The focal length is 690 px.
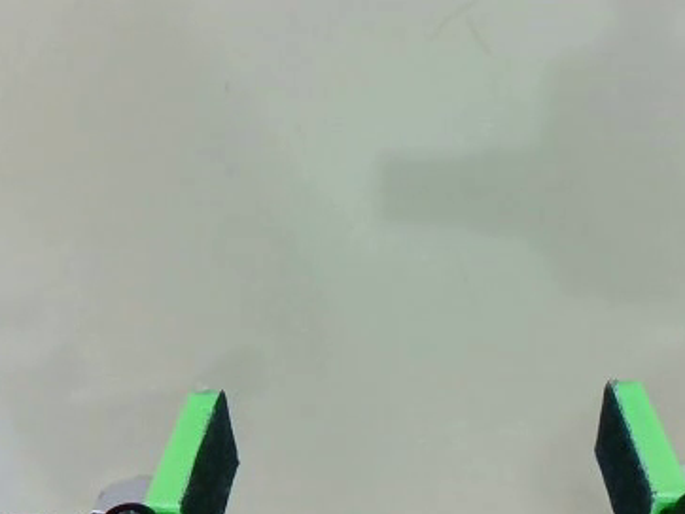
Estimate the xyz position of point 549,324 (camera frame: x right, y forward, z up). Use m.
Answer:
(0.094, 0.304, -0.032)

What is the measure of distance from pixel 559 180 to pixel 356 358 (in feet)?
0.419

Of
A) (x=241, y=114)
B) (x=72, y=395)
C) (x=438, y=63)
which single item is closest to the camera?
(x=438, y=63)

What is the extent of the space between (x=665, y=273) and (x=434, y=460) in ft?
0.483

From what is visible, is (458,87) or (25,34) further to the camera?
(25,34)

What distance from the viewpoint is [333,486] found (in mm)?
355

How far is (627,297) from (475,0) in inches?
5.86

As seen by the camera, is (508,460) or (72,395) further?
(72,395)

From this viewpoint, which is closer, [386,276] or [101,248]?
[386,276]

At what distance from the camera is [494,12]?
0.272 meters

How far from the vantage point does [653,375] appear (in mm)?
300

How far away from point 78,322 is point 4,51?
15.3cm

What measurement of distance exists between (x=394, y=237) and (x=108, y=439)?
0.213m

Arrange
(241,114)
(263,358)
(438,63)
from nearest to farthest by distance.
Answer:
(438,63)
(241,114)
(263,358)

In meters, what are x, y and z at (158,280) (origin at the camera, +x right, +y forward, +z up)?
(-0.094, 0.343, -0.013)

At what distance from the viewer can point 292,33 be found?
0.293 m

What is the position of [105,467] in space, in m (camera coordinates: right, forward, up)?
(-0.146, 0.390, -0.129)

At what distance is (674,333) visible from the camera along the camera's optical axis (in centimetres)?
29.2

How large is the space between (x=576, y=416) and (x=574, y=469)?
0.032 meters

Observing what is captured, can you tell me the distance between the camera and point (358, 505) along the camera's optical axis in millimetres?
356

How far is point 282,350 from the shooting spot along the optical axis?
338mm

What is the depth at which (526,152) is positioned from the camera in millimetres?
285

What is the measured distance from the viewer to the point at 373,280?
1.041 feet
